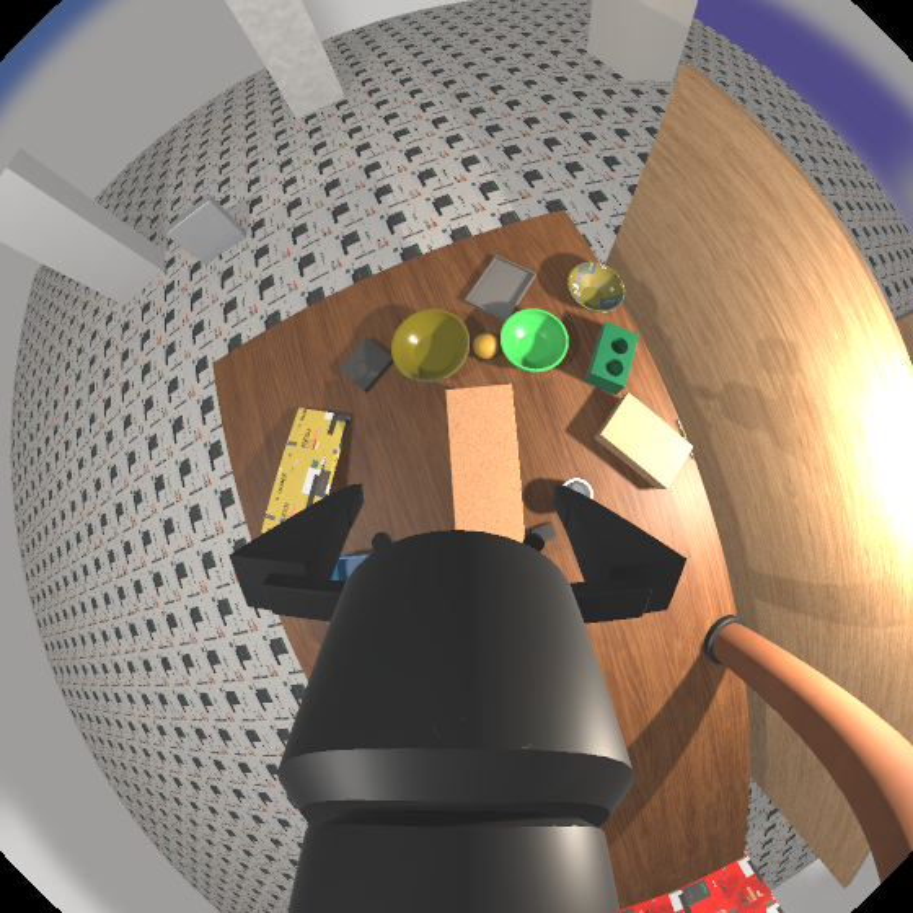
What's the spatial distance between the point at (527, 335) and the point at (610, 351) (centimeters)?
13.6
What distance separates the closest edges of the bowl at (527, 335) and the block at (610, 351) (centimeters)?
4.3
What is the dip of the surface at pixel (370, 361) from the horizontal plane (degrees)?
6
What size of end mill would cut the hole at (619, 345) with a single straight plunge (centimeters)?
2.8
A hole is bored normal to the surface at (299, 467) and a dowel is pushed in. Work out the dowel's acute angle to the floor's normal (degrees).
13
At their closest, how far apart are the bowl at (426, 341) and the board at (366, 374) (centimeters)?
1.6
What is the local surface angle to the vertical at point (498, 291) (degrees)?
90
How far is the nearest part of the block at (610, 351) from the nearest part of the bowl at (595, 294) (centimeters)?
2.2
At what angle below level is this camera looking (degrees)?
82
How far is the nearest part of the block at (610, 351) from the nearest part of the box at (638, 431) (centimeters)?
0.9
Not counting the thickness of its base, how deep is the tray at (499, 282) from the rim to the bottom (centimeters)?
0.8
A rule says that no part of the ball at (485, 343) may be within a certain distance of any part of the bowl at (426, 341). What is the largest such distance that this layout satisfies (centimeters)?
0.8
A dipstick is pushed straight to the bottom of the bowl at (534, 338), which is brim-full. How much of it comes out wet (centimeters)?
3.4
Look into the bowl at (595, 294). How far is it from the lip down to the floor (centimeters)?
3.3
